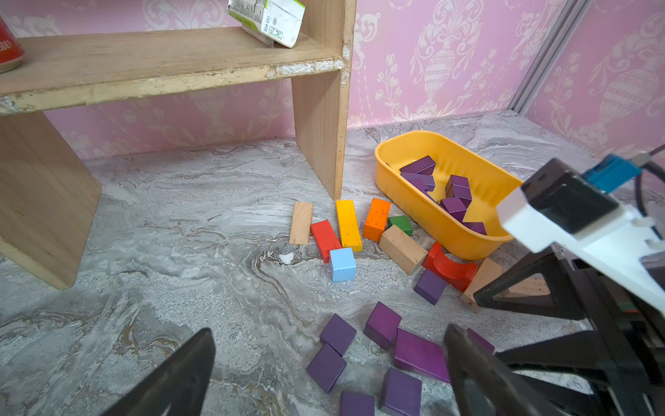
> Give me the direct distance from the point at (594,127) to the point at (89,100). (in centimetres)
95.6 centimeters.
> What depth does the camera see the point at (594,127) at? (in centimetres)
58.5 centimeters.
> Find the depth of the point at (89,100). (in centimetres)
19.6 centimeters.
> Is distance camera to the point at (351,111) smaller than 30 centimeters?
No.
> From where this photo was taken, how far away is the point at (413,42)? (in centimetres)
53.7 centimeters.
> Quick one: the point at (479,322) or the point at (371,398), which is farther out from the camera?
The point at (479,322).
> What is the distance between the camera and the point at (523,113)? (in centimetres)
73.0 centimeters.
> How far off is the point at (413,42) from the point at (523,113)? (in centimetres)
46.6 centimeters.
